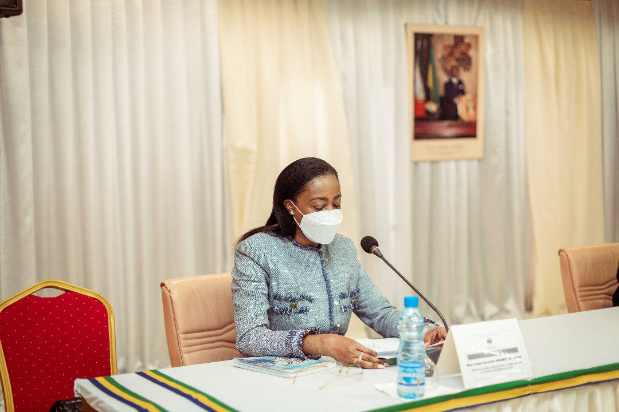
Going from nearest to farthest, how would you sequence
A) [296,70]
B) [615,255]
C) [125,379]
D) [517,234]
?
[125,379]
[615,255]
[296,70]
[517,234]

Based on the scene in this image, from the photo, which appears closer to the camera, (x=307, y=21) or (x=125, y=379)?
(x=125, y=379)

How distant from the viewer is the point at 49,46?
354cm

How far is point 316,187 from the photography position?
2.15 m

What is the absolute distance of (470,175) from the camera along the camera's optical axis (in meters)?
4.89

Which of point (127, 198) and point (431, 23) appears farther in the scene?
point (431, 23)

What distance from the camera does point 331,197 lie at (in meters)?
2.16

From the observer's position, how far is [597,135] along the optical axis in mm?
5219

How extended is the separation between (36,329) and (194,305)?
0.52 meters

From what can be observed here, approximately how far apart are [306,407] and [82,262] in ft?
8.73

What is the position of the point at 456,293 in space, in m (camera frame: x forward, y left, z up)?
(4.86, -1.17, -0.70)

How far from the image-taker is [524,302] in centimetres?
510

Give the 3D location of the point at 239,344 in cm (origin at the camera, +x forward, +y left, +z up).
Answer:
(193, 22, -44)

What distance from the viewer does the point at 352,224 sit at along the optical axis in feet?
14.3

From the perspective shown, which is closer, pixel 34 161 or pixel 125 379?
pixel 125 379

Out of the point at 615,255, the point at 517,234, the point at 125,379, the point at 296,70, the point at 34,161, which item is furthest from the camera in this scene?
the point at 517,234

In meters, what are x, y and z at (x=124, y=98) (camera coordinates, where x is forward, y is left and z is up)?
(3.72, 1.13, 0.66)

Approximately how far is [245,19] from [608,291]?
2.73 meters

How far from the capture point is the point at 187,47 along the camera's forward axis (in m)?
3.90

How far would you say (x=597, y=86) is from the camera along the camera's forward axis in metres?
5.20

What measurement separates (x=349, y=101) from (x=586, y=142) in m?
2.22

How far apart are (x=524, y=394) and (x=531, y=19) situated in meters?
4.18

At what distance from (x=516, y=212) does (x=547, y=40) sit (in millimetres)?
1443
